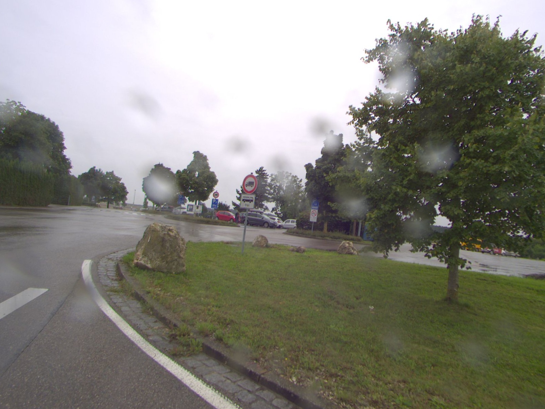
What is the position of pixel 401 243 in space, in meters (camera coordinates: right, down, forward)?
(2.43, 0.70, 6.21)

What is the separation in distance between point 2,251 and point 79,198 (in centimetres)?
4131

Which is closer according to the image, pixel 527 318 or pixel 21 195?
pixel 527 318

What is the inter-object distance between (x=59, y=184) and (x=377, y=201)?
119ft

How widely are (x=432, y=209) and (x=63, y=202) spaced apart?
37.0m

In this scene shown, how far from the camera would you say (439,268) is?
9792 millimetres

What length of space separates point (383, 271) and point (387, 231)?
12.6ft

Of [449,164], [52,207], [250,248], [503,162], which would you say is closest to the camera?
[503,162]

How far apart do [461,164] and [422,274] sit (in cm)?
466

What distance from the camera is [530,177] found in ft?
15.3

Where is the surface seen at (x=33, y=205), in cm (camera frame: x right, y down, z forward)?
(-1814, 9, 2679)

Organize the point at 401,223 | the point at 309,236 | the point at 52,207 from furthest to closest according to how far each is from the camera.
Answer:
the point at 52,207, the point at 309,236, the point at 401,223

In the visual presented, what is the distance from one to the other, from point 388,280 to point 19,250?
27.9ft

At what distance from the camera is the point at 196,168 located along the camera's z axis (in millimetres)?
32521

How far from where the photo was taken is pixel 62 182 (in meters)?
34.8

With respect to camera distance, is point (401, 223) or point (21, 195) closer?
point (401, 223)

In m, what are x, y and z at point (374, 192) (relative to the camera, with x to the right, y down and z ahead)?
(1.87, -0.21, 6.03)

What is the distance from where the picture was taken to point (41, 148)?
113 feet

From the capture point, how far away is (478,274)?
9373 mm

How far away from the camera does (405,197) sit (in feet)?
18.4

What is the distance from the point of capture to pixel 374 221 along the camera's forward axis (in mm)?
5571

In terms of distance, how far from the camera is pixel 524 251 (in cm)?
595
